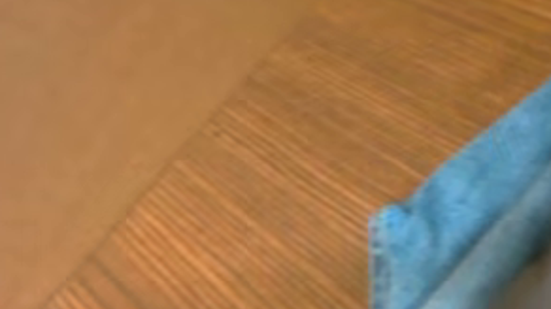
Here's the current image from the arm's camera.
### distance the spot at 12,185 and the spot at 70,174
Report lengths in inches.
~1.1 inches

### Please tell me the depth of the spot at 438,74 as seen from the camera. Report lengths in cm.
Depth: 31.1 centimetres.

